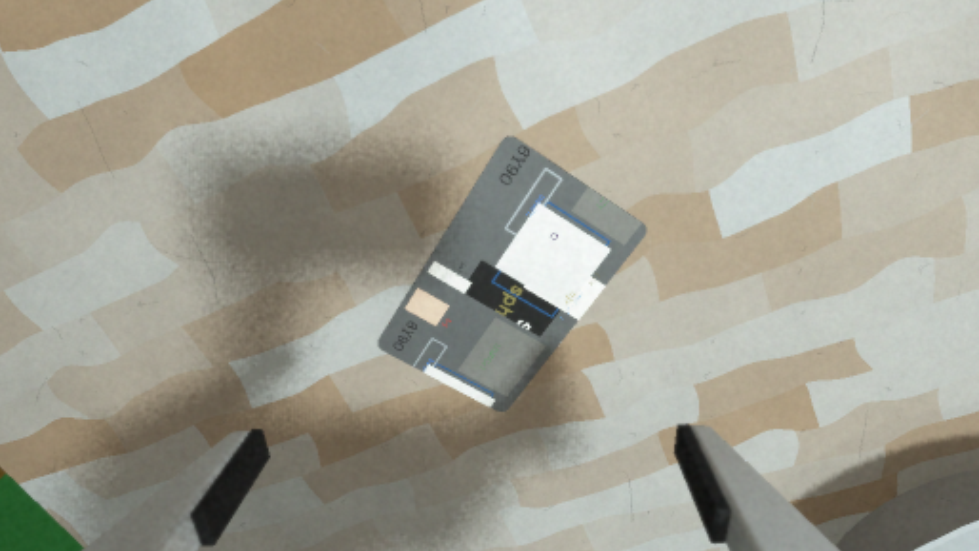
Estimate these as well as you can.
In the image seen by the wrist camera, must the arm shift upward or downward to aim at pixel 934,48?
up
Distance, please: fingertips to the card at 509,277. Use m.
approximately 0.082 m
Should the TCP slide left or right to align with pixel 934,48?
right
Pixel 934,48 — depth, in m?
approximately 0.141 m
